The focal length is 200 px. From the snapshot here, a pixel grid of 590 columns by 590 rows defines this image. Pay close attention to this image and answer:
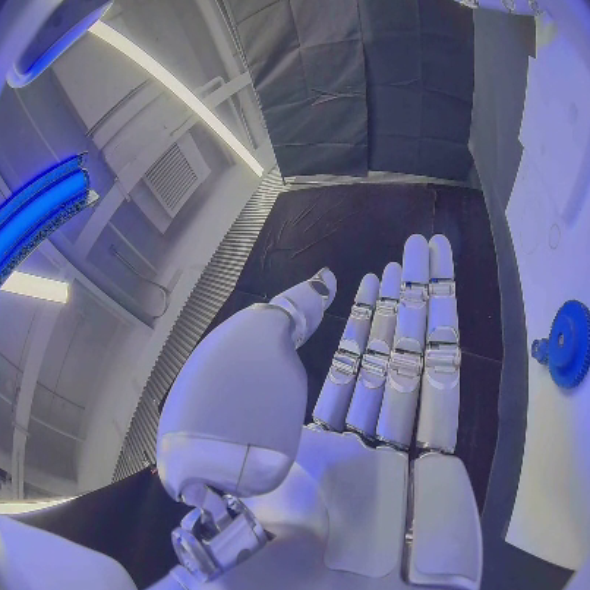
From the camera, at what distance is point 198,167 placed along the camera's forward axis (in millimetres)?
1792

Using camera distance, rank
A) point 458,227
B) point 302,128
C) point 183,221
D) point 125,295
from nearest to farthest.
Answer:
point 458,227, point 302,128, point 125,295, point 183,221

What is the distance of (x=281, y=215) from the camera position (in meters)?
1.410

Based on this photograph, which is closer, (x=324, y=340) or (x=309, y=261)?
(x=324, y=340)

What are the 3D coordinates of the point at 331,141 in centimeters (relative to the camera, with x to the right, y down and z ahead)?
(21.6, -76.0, 107.7)

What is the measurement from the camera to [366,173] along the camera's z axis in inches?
44.89

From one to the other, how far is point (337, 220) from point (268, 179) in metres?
1.000

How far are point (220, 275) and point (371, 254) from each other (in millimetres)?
1091

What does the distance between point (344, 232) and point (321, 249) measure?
0.509 feet

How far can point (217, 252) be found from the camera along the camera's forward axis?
1659 mm

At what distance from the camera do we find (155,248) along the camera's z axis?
1.686 metres

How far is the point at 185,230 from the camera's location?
185.0 centimetres

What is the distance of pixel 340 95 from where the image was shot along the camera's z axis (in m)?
0.837

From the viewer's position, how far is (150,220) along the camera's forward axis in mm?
1598

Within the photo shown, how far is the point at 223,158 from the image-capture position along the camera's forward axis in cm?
201.3

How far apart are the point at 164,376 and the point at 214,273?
769mm

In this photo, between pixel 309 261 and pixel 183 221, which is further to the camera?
pixel 183 221

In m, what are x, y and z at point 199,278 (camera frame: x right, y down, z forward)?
(-0.832, -0.122, 1.623)

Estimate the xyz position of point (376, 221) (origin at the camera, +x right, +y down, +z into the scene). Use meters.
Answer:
(0.444, -0.327, 1.003)

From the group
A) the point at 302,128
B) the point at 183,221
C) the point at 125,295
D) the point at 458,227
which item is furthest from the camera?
the point at 183,221

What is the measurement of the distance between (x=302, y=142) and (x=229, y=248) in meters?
0.871

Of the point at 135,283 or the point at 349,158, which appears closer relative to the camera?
the point at 349,158

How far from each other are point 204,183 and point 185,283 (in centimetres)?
89.3
